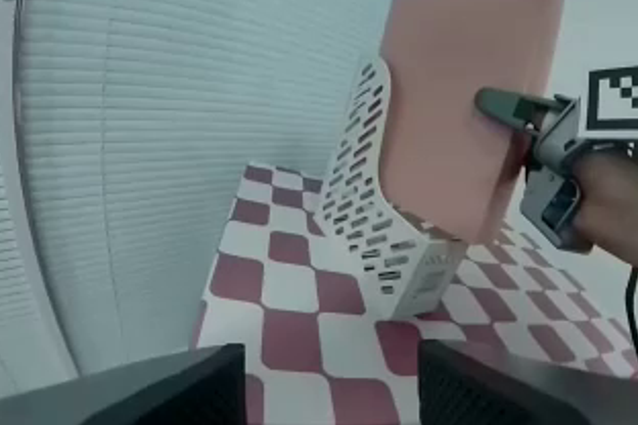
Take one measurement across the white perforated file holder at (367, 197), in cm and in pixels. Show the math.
True size ≈ 31.1 cm
Opposite edges: (344, 122), (421, 313)
Size in pixels = √((421 - 344)² + (313 - 122)²) = 206 px
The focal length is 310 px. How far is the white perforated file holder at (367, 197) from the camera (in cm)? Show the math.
Distance from the camera = focal length × true size / size in pixels = 310 × 31.1 / 206 = 46.8 cm
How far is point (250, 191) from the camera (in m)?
0.611
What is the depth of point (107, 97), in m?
0.481
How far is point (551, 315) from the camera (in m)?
0.479
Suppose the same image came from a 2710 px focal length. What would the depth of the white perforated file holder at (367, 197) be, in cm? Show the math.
Distance from the camera = focal length × true size / size in pixels = 2710 × 31.1 / 206 = 409.1 cm
